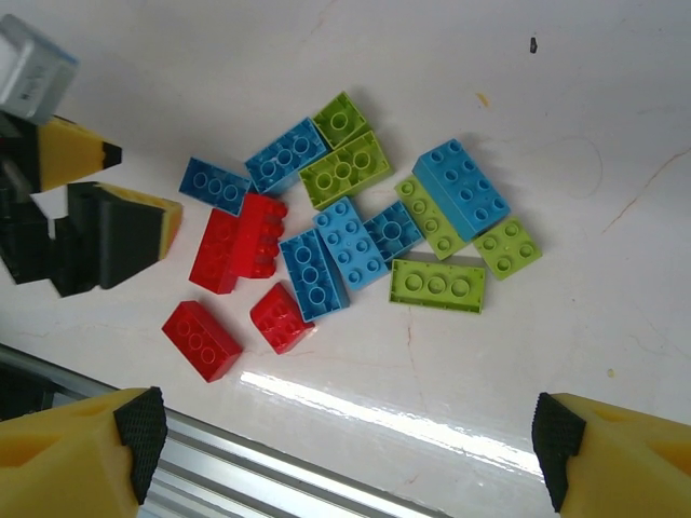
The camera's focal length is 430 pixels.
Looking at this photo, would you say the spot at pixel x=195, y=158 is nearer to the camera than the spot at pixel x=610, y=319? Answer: No.
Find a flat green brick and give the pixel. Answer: x=437, y=286
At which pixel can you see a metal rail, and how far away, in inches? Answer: x=248, y=464, 13.8 inches
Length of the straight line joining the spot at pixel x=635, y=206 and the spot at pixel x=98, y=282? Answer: About 13.1 inches.
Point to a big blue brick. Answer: x=461, y=189
